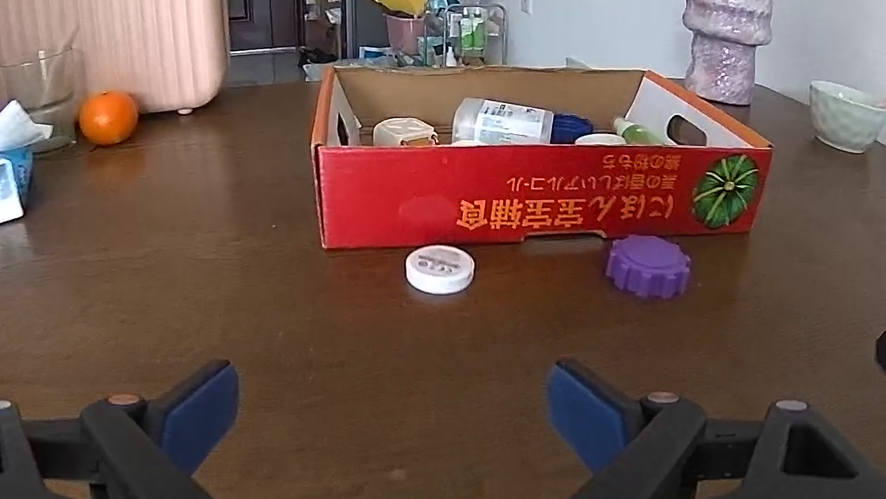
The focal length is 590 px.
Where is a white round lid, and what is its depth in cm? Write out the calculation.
Location: (436, 270)
Opposite edges: (406, 270), (474, 270)
Size in the image = 474 - 406 = 68 px
Real size: about 4.0 cm
Distance from the camera = focal length * real size / size in the image = 590 * 4.0 / 68 = 34.7 cm
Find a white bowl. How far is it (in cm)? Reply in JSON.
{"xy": [845, 116], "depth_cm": 56.1}
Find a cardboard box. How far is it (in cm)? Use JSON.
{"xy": [374, 195], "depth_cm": 35.9}
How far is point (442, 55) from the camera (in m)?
2.312
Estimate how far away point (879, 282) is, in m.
0.331
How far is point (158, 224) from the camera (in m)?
0.416
